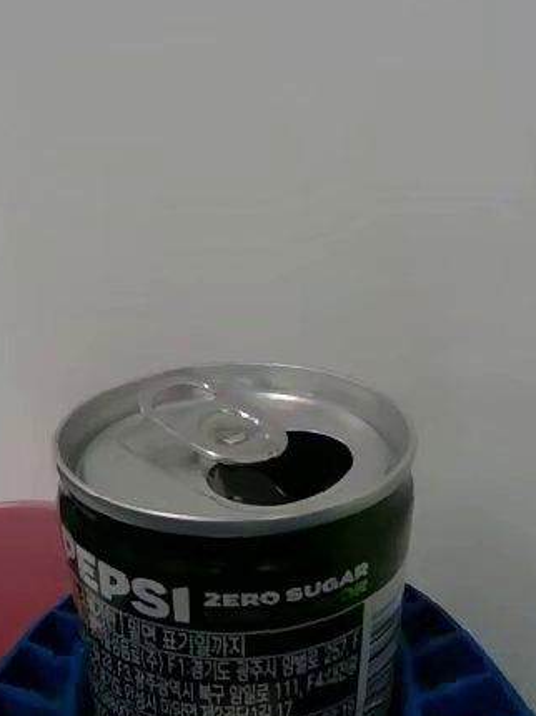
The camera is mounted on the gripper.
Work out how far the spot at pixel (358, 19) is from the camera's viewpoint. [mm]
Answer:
174 mm
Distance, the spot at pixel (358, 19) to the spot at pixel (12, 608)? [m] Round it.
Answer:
0.31 m
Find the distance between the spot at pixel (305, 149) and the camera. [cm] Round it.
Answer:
19 cm
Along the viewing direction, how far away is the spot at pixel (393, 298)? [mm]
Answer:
195 mm
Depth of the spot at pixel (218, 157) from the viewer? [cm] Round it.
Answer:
21 cm
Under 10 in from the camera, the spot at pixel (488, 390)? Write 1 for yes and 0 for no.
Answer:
1
